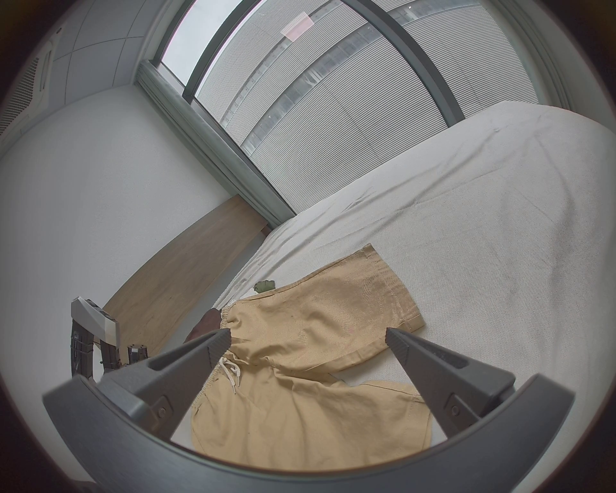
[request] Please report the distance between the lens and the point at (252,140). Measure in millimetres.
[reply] It's roughly 1188 mm from the lens.
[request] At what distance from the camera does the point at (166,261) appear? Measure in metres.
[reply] 0.83 m, roughly.
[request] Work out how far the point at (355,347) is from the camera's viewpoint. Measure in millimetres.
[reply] Looks like 201 mm.
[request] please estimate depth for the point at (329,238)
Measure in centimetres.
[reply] About 54 cm.
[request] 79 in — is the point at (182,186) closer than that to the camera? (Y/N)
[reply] Y
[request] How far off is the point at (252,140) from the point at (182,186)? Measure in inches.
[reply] 27 in or so.
